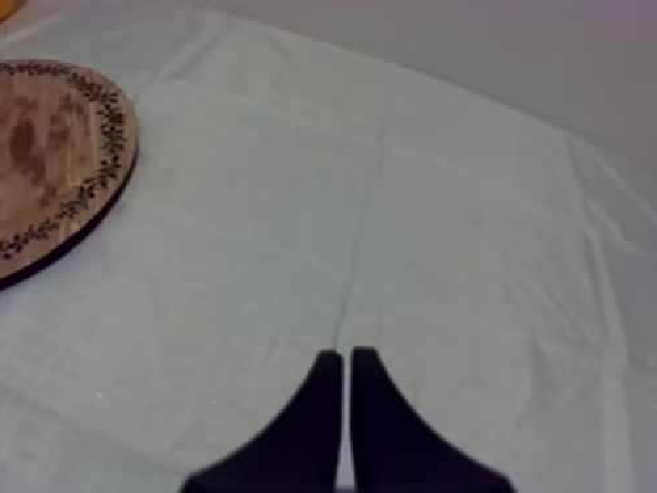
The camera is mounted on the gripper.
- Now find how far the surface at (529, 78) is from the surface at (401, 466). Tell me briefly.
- Just about 606 millimeters.
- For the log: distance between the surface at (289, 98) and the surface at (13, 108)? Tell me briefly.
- roughly 277 millimeters
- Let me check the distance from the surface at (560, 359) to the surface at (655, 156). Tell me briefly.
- approx 426 millimeters
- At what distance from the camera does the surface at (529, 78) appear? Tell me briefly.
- Its depth is about 569 millimeters.
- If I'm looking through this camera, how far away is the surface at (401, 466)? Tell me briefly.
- It's about 64 millimeters away.
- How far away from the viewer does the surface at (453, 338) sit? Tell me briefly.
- Roughly 327 millimeters from the viewpoint.
